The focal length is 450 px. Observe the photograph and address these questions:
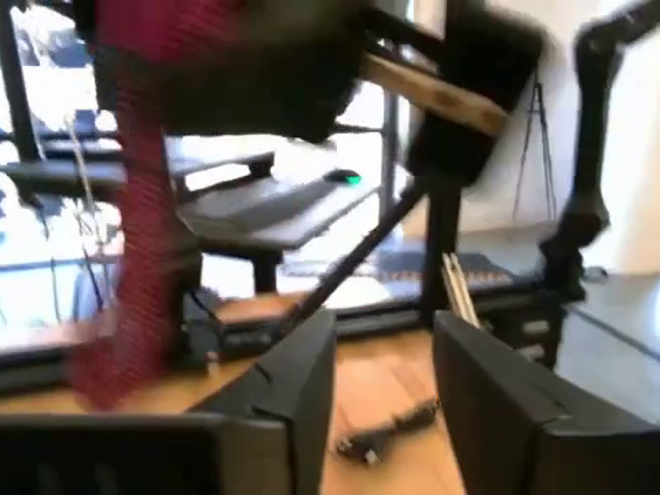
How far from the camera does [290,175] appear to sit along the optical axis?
4.082ft

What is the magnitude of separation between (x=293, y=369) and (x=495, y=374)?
0.033 meters

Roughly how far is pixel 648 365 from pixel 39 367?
7.796 feet

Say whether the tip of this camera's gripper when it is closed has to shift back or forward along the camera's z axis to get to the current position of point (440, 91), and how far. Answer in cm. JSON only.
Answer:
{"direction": "forward", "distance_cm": 5.1}

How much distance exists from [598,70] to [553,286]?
1.068ft

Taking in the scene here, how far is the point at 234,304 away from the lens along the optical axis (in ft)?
2.239

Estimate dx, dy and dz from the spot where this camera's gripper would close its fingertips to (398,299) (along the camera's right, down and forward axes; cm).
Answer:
(9.0, 5.7, 55.8)

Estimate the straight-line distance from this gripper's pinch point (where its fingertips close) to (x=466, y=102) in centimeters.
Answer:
9.5

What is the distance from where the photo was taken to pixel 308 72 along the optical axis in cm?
14.8

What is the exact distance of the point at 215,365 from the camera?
53.2cm

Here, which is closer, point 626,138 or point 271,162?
point 271,162

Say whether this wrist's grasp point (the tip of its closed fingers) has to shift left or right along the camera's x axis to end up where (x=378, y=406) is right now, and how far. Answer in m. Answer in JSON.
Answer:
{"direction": "right", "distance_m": 0.040}

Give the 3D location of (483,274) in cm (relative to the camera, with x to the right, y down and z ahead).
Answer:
(102.2, 17.9, 293.4)

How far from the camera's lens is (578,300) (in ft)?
2.314

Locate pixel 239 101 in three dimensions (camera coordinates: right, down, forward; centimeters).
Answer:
(-2.7, -4.5, 13.7)

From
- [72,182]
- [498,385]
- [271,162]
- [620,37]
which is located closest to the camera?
[498,385]

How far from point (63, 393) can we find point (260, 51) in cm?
50.4

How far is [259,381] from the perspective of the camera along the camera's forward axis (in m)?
0.068

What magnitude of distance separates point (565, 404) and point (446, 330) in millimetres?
33

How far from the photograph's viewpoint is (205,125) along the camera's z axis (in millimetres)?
133

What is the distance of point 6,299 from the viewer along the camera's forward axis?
2.419 meters

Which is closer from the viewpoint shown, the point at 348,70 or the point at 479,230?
the point at 348,70

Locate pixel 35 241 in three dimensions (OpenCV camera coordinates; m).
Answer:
(-1.884, -0.039, 2.870)

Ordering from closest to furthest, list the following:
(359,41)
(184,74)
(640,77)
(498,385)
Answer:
(498,385) < (184,74) < (359,41) < (640,77)

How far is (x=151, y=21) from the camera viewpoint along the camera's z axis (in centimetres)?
12.3

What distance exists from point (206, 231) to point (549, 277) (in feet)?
1.954

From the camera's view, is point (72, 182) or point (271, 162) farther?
point (271, 162)
